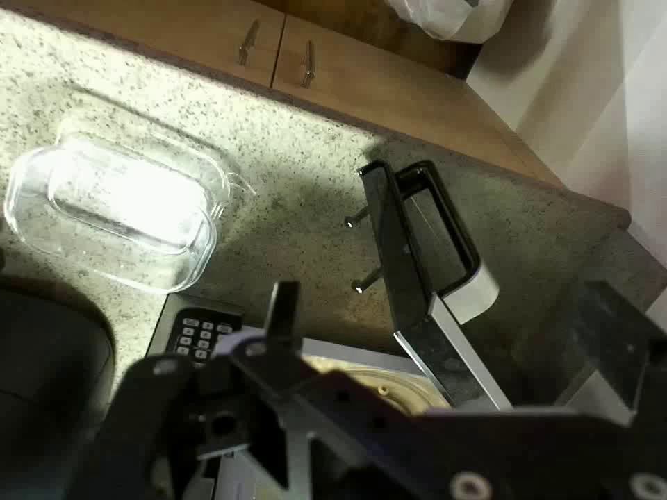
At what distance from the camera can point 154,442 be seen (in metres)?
0.087

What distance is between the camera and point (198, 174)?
1.849ft

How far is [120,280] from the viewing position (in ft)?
2.063

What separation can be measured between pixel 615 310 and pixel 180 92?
476 millimetres

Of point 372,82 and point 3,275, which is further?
point 372,82

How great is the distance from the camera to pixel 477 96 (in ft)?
3.766

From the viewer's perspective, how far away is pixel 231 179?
56.9cm

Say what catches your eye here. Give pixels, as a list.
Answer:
- clear rectangular plastic lunch box (117, 205)

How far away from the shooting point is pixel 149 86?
1.676ft

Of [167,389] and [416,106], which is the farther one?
[416,106]

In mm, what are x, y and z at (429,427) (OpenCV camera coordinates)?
(15, 28, 81)

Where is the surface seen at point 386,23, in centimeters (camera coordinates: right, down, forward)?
(13.1, -55.8, 125.5)

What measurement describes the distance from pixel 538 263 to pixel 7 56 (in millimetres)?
627

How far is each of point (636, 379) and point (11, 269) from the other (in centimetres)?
67.4

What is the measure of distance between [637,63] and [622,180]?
6.81 inches

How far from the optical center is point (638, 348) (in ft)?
0.413

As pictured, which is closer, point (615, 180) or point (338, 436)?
point (338, 436)

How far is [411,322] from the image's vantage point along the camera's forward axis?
0.337 metres
